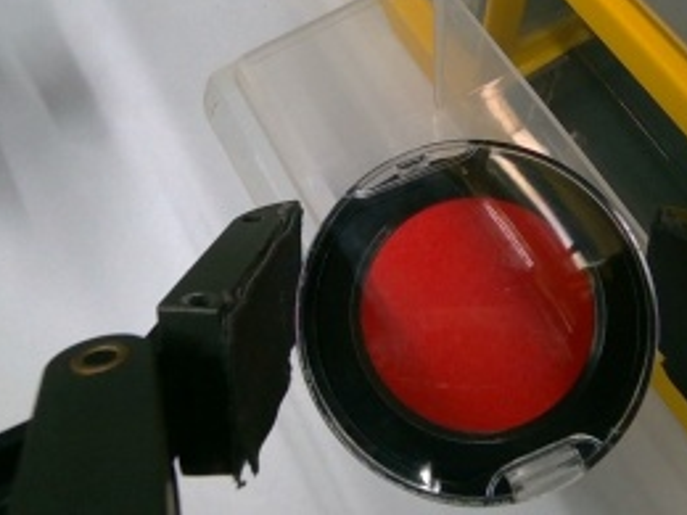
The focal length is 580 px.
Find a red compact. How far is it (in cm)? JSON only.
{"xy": [476, 328], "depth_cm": 8.2}
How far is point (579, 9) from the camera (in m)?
0.159
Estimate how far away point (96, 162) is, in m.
0.260
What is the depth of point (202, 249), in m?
0.246
